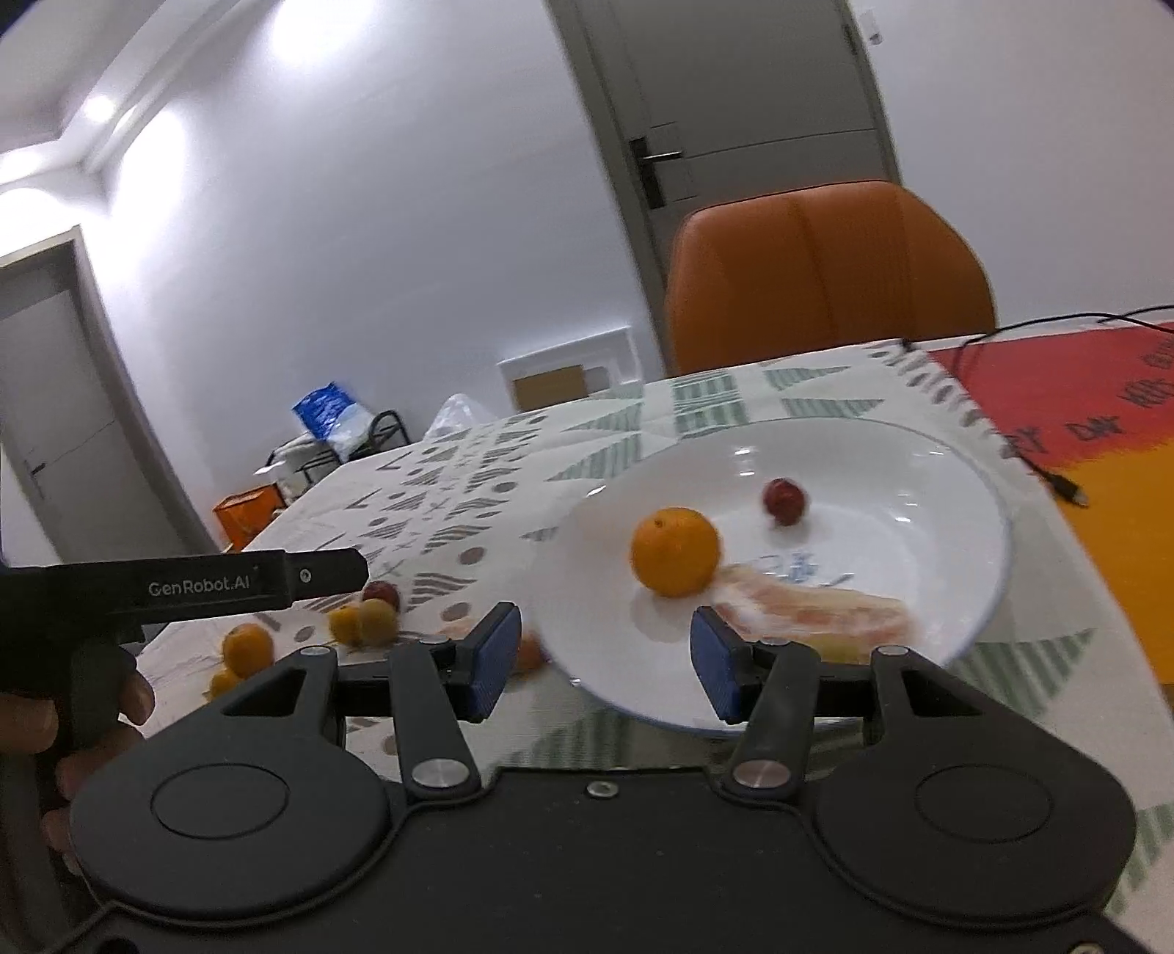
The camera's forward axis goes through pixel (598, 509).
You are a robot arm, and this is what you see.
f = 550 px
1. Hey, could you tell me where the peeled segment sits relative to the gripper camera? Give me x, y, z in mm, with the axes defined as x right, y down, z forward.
(82, 47, 196)
